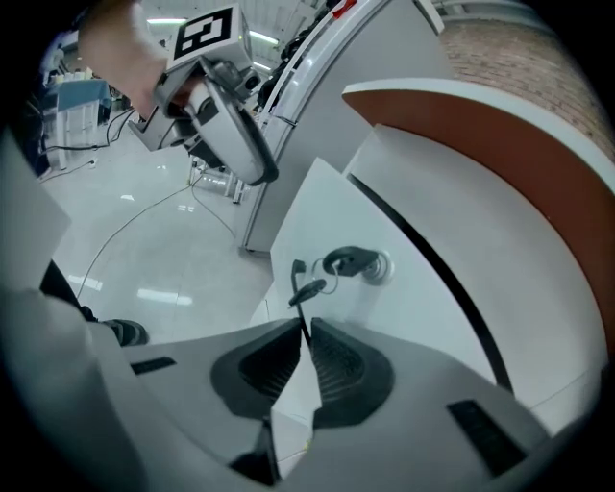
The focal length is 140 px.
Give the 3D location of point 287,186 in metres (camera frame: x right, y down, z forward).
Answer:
(-0.095, -0.266, 0.597)

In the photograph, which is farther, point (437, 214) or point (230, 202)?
point (230, 202)

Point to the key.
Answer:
[306,290]

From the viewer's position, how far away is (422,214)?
100 millimetres

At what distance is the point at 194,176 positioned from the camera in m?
1.015

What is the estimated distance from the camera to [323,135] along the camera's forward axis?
18.52 inches

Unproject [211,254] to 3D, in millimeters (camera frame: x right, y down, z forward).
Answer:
(-527, 34, 693)

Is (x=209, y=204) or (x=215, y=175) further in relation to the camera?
(x=215, y=175)

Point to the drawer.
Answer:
(336, 216)

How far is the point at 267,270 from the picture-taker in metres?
0.812

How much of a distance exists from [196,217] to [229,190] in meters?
0.414

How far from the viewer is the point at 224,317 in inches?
20.90

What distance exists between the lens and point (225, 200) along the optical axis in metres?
1.039

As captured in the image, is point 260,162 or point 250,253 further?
point 250,253

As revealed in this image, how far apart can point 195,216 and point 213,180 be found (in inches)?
22.91

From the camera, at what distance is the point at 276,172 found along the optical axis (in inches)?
6.60

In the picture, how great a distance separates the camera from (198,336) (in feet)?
1.398

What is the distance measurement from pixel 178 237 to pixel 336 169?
89.1 cm

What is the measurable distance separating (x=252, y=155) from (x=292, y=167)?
0.504 m
